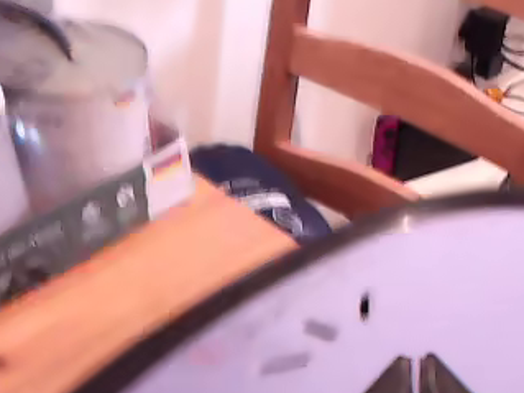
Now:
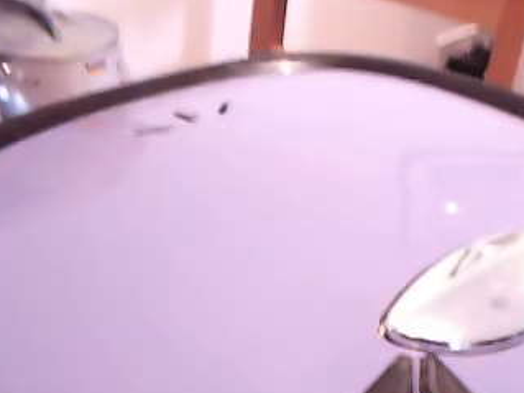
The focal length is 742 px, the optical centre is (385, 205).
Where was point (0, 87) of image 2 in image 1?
[16, 126]
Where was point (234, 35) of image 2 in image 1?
[249, 9]
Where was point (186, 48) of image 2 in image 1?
[200, 26]
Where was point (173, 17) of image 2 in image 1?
out of view
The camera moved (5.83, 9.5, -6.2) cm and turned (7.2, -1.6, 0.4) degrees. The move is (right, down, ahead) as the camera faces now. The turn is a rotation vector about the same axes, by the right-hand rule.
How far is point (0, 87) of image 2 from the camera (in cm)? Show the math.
Same point in image 1: (16, 126)
Lens distortion: small
Corrected for the turn = (16, 126) rotated by (-7.2, 1.6, -0.4) degrees = (43, 222)
Shift in y = 222 - 87 = 135 px
Pixels from centre = 222 - 205 = 17 px
Depth = (focal length × move down - pixels from centre × move ahead) / shift = (742 × 9.5 - 17 × (-6.2)) / 135 = (7049 - (-105.4)) / 135 = 7154.4 / 135 = 53.0 cm
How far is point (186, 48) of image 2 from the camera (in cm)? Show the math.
Same point in image 1: (200, 26)
Lens distortion: small
Corrected for the turn = (200, 26) rotated by (-7.2, 1.6, -0.4) degrees = (225, 124)
Shift in y = 124 - 48 = 76 px
Pixels from centre = 124 - 205 = -81 px
Depth = (focal length × move down - pixels from centre × move ahead) / shift = (742 × 9.5 - (-81) × (-6.2)) / 76 = (7049 - 502.2) / 76 = 6546.8 / 76 = 86.1 cm
